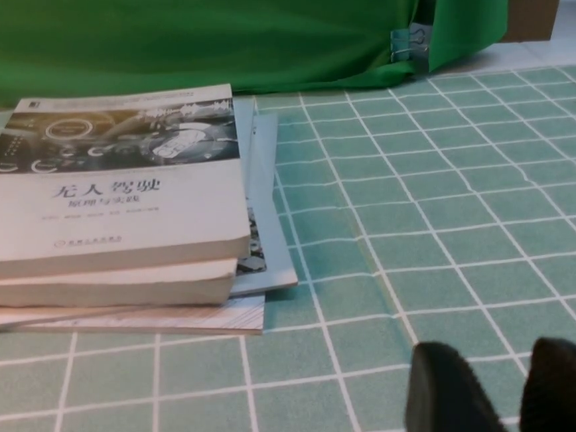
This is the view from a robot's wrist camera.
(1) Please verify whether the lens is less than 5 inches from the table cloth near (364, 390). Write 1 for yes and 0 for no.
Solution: 0
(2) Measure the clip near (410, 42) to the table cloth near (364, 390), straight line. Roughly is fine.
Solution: Close to 15 inches.
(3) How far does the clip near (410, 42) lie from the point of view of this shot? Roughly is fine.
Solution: It's about 23 inches away.
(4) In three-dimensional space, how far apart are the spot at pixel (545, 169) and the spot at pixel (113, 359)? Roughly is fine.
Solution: Around 13 inches.
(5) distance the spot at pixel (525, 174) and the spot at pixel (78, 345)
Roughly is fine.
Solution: The distance is about 13 inches.
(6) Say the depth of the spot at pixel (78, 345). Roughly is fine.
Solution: Roughly 13 inches from the viewpoint.
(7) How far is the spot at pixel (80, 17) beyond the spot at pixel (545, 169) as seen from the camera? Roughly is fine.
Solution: Just about 4 inches.
